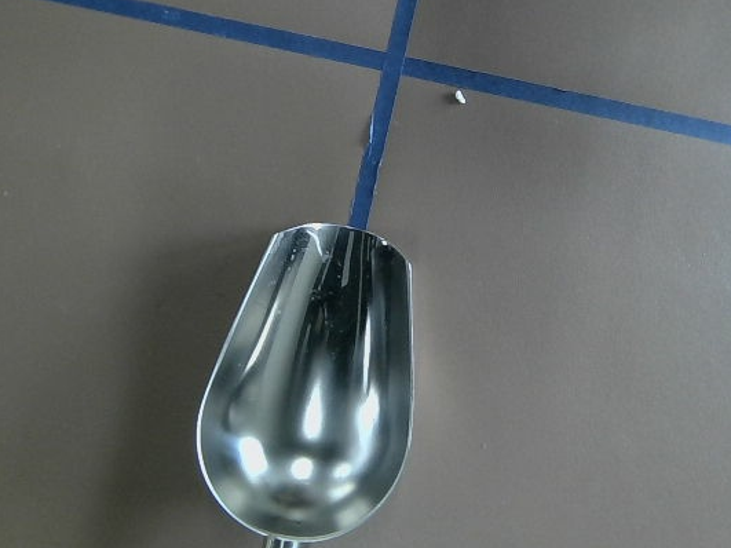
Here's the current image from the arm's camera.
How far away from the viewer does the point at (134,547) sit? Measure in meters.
0.344

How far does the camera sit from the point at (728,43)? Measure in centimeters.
32.5

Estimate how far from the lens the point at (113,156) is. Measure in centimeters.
34.1

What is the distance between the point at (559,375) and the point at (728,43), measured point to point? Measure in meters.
0.198

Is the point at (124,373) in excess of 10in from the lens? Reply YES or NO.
YES

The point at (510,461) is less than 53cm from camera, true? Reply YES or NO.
YES

